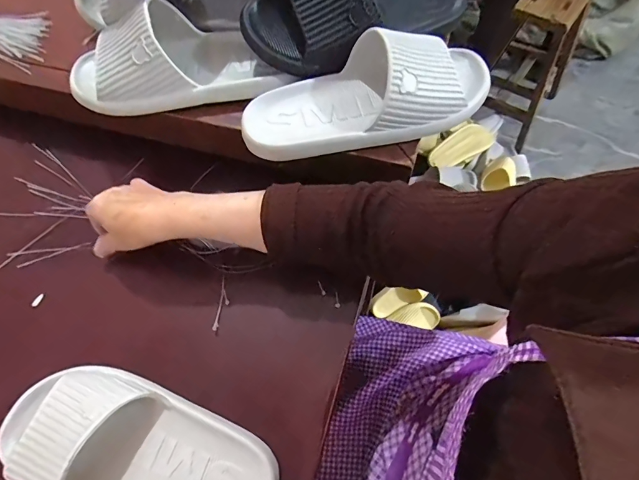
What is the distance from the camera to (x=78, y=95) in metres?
0.454

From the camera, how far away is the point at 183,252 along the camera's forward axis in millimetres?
458

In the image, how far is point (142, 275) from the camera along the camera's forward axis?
447 mm

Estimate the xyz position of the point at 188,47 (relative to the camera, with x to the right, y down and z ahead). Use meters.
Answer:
(-0.156, -0.228, 0.453)

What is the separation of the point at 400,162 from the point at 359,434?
381 mm

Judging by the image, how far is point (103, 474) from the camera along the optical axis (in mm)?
343

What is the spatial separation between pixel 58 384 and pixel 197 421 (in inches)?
5.41

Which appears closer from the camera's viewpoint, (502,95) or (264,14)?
(264,14)

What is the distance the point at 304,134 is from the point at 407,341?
331mm

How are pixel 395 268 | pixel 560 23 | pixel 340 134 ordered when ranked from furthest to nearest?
pixel 560 23, pixel 340 134, pixel 395 268

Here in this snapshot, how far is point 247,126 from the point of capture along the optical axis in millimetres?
404

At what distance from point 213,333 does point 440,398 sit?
0.890ft

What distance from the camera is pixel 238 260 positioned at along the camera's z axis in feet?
1.458

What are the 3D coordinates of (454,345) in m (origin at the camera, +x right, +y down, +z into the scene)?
(0.182, 0.141, 0.513)

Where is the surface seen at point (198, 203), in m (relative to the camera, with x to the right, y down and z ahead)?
(-0.121, -0.036, 0.380)

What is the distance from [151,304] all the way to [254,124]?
9.11 inches

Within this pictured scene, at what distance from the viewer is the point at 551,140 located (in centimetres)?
147.8

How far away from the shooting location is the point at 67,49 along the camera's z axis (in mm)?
512

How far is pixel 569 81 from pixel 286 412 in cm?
185.5

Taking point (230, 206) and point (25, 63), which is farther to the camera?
point (25, 63)

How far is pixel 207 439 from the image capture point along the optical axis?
13.86 inches

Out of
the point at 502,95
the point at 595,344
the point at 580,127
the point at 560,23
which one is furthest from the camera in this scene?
the point at 580,127

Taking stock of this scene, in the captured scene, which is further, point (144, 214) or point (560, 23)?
point (560, 23)
